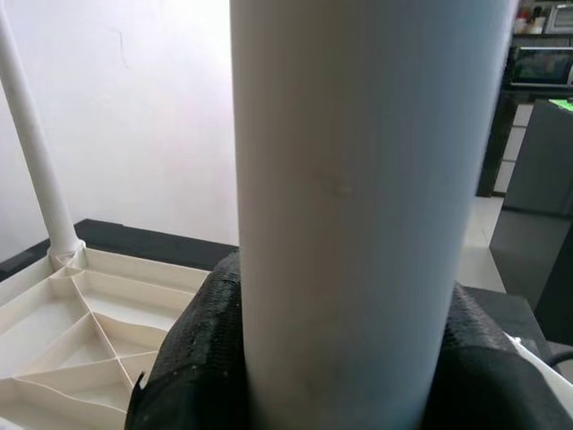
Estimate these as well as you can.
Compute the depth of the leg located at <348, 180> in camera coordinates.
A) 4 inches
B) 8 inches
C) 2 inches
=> C
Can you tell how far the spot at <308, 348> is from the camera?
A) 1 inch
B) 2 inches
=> B
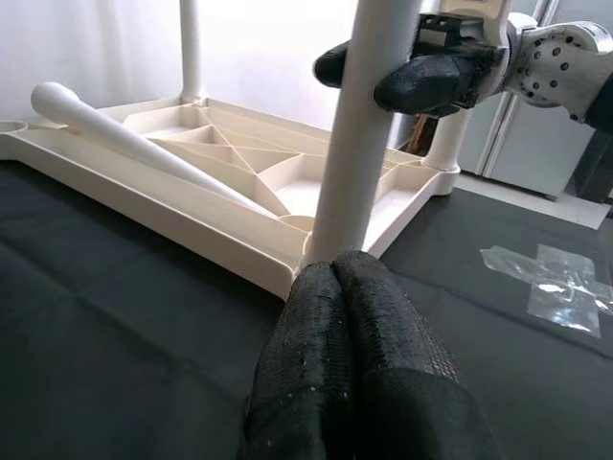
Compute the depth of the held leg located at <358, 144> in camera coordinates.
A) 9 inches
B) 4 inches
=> A
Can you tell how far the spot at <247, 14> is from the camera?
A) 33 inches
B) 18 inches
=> A
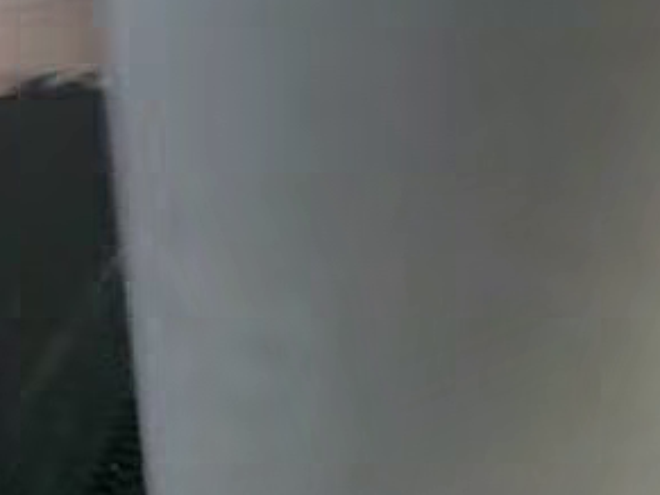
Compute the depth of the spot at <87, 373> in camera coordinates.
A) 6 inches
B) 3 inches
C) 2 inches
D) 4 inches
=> B
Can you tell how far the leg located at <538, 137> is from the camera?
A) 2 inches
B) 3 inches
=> A
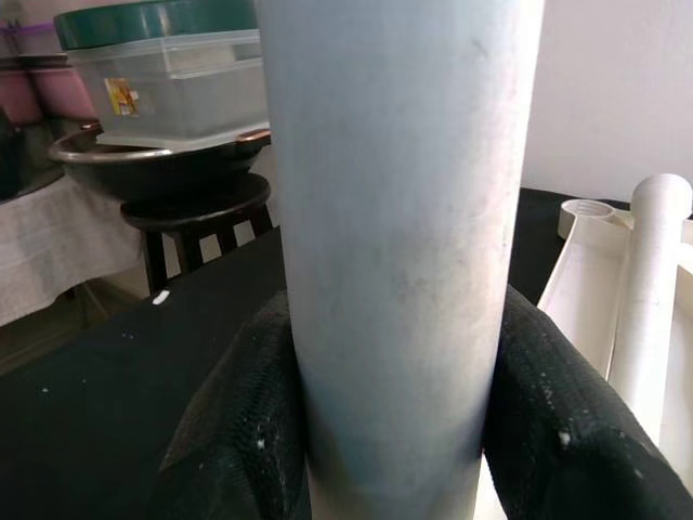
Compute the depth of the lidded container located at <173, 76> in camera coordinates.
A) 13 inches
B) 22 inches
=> B
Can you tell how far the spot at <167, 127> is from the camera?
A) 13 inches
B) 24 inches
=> B
